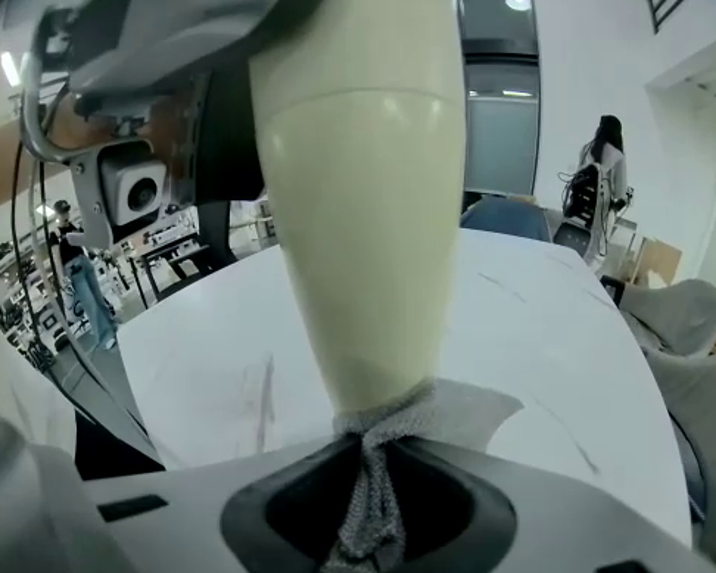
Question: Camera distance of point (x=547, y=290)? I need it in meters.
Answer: Point (x=547, y=290) sits about 0.261 meters away.

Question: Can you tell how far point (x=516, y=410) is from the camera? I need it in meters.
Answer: It's 0.112 meters away.

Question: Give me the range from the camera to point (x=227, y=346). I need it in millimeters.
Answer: Around 218 millimeters.

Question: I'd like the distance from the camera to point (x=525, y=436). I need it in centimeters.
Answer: Approximately 10.2 centimeters.

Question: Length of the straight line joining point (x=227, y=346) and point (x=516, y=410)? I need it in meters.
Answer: Somewhere around 0.272 meters.

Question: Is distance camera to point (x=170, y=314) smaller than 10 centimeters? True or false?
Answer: False

